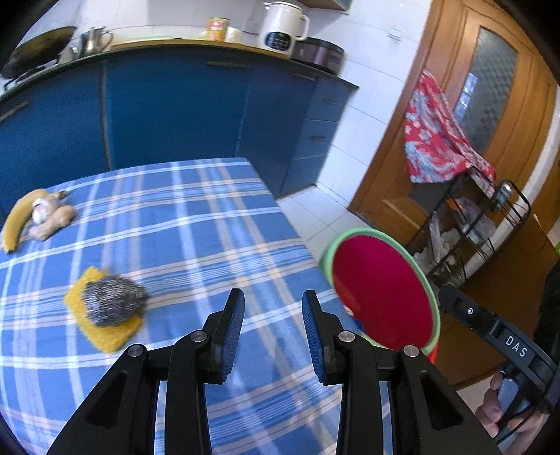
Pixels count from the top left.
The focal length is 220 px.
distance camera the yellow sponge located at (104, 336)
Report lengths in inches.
5.1 inches.
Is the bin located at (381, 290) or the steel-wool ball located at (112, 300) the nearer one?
It's the steel-wool ball.
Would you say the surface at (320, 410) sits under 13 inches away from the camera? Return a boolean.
true
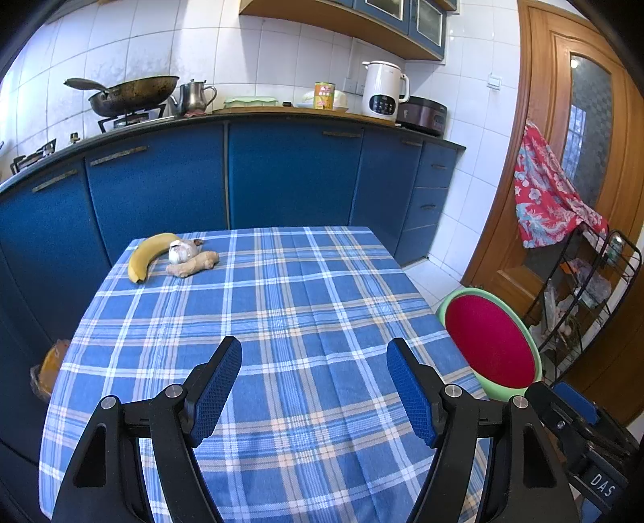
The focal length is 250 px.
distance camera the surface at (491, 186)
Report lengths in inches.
40.8 inches.
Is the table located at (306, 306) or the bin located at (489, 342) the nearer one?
It's the table.
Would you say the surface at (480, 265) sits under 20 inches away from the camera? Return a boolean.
false
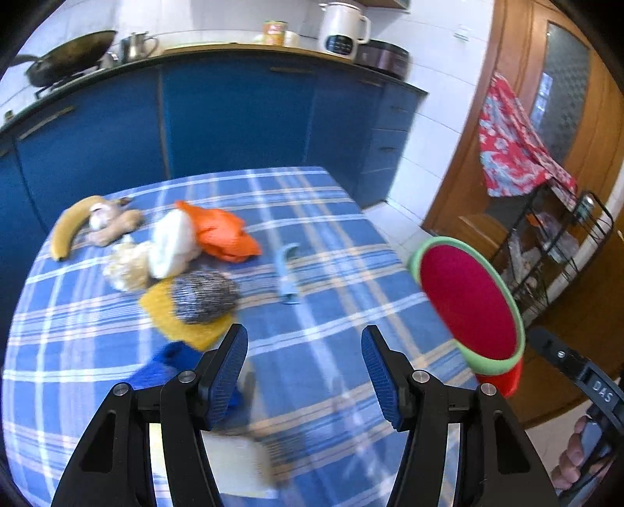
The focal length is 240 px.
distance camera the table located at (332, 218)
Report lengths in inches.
13.0 inches.
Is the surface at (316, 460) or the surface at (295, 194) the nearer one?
It's the surface at (316, 460).
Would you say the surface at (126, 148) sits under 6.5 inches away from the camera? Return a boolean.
false
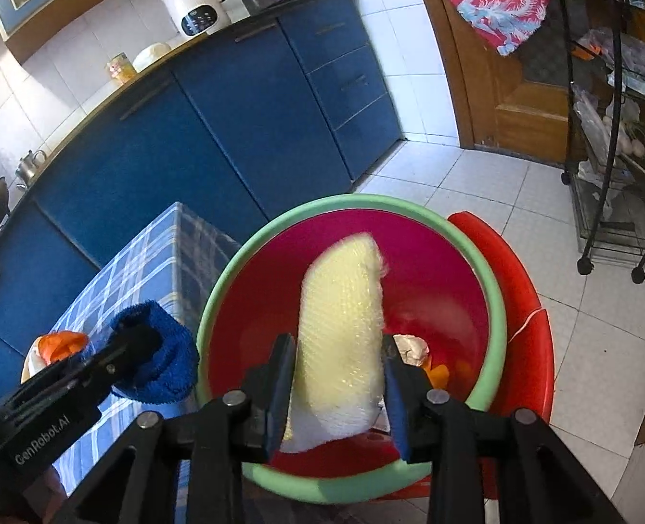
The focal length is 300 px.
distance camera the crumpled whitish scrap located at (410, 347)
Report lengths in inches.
14.3 inches.
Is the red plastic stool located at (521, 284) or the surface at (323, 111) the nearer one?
It's the red plastic stool located at (521, 284).
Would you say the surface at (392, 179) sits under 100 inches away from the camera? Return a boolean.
true
